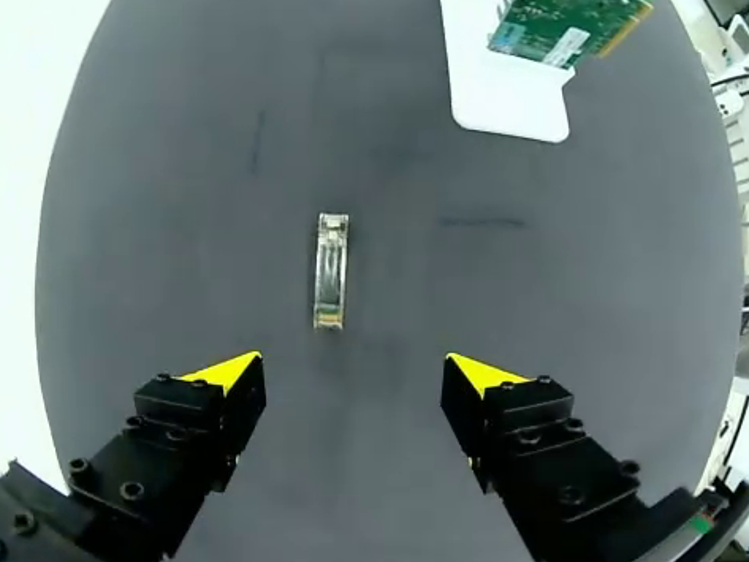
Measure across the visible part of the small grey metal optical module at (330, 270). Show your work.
Real size ≈ 5.7 cm
Endpoints: (327, 329), (333, 215)
Size in the image = √((333 - 327)² + (329 - 215)²) = 114 px
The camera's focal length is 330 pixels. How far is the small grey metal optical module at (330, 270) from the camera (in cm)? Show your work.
Distance from the camera = focal length · real size / size in the image = 330 · 5.7 / 114 = 16.5 cm
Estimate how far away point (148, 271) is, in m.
0.164
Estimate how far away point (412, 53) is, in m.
0.187
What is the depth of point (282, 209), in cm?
17.2
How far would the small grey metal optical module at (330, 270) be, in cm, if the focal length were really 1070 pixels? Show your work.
Distance from the camera = focal length · real size / size in the image = 1070 · 5.7 / 114 = 53.5 cm
